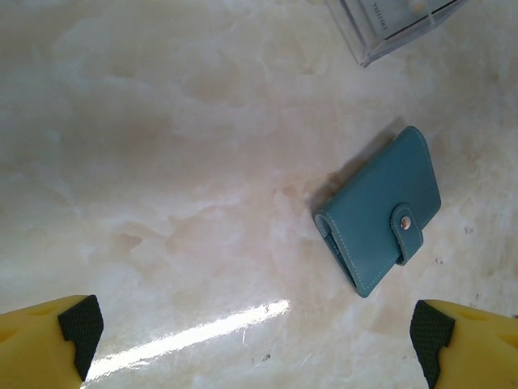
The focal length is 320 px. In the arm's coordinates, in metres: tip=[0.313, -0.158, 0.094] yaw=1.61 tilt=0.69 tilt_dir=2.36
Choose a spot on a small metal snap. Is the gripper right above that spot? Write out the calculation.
Small metal snap: at (405, 222)
Where the gripper would land: (174, 262)
Offset right in the picture ≈ 0.155 m
Offset up in the picture ≈ 0.017 m
Picture right, in the arm's axes = (cos(yaw), sin(yaw)) = (cos(1.61), sin(1.61)) = (-0.039, 0.999)
Picture up, in the arm's axes = (-sin(yaw), cos(yaw)) = (-0.999, -0.039)
Move = offset right × picture right + offset up × picture up = 0.155 × (-0.039, 0.999) + 0.017 × (-0.999, -0.039) = (-0.023, 0.154) m
Target = tip + move = (0.313, -0.158) + (-0.023, 0.154) = (0.290, -0.004) m
Distance to move = √((-0.023)² + 0.154²) = 0.156 m
Lined up (within 0.02 m)? 0.156 ≥ 0.02, so no
